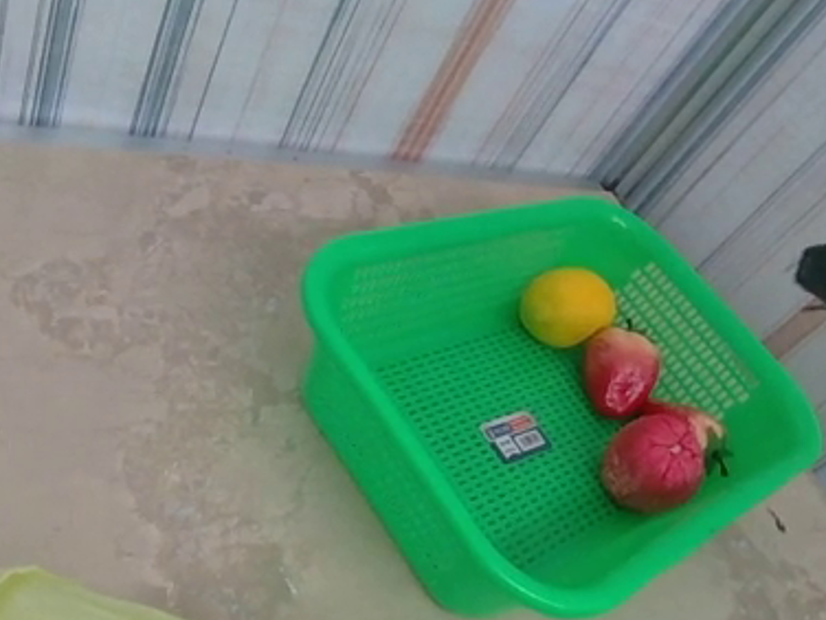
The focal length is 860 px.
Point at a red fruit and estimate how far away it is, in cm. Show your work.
Position in the image: (651, 473)
Edges: (603, 462), (704, 462)
Span in the image = 704 - 603 = 101 px
Real span ~ 6.8 cm
Depth = focal length * real span / span in the image = 860 * 6.8 / 101 = 57.9 cm
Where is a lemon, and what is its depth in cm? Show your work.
Position in the image: (567, 304)
Edges: (521, 307), (614, 307)
Span in the image = 614 - 521 = 93 px
Real span ~ 7.5 cm
Depth = focal length * real span / span in the image = 860 * 7.5 / 93 = 69.4 cm
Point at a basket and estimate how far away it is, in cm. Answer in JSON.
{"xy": [422, 348], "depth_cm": 65.0}
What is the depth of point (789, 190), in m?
0.829
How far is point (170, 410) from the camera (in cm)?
52.3
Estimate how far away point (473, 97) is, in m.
0.808
